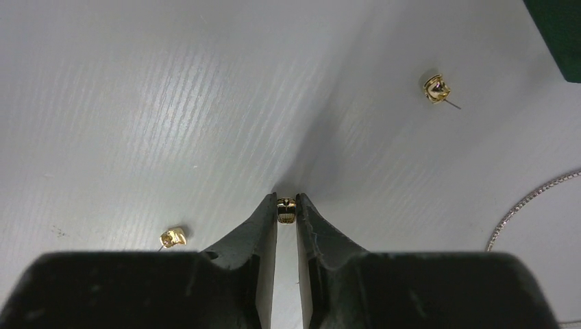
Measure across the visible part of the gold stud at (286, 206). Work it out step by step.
True size ≈ 1.4 cm
Edge pixels: (286, 197), (286, 223)
Apparent size = 223 − 197 = 26 px
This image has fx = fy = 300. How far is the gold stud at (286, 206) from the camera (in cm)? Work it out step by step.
Distance = focal length × true size ÷ apparent size = 300 × 1.4 ÷ 26 = 16.2 cm
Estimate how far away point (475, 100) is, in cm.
13.3
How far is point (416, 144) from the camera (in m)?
0.141
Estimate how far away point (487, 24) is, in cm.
12.2
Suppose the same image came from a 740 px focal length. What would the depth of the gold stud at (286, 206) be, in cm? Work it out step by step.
Distance = focal length × true size ÷ apparent size = 740 × 1.4 ÷ 26 = 39.8 cm
